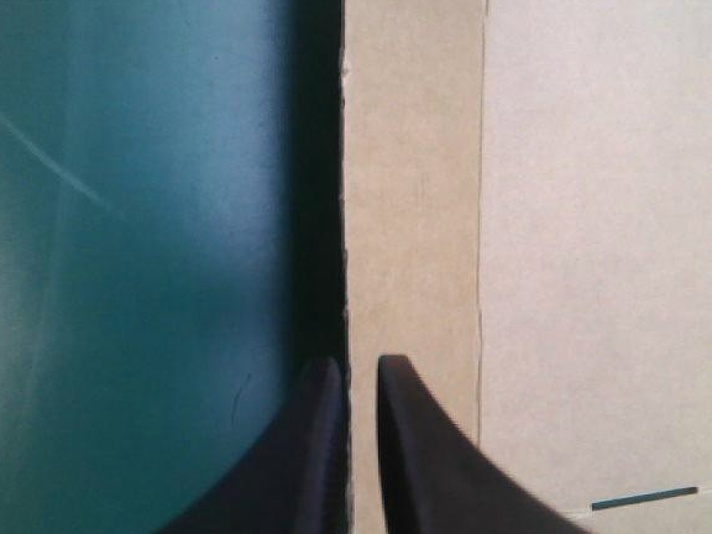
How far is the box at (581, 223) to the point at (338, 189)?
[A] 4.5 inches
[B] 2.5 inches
A
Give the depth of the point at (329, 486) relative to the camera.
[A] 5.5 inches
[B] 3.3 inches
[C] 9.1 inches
B
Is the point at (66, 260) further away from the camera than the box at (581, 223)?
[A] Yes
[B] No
B
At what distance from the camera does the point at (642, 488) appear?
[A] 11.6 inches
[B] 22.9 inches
A
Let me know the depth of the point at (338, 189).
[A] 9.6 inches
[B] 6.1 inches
A
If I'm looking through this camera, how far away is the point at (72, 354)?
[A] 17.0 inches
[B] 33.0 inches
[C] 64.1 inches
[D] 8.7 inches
D
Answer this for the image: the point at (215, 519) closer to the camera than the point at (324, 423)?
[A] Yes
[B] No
A
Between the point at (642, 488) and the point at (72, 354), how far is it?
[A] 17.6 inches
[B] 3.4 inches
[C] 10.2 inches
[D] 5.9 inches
C
